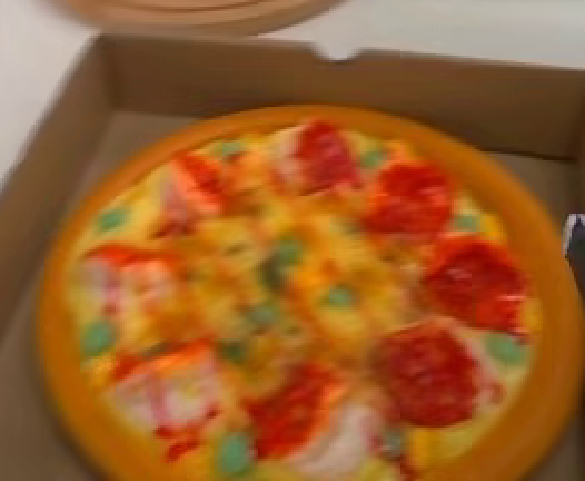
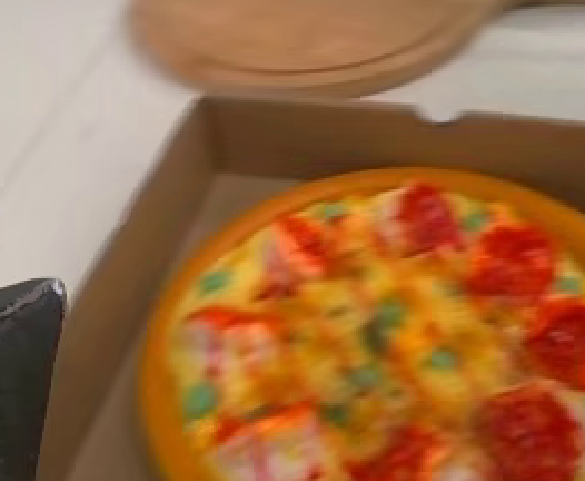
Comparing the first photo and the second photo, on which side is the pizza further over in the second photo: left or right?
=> right
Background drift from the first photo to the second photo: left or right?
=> right
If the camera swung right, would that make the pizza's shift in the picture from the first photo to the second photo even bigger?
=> no
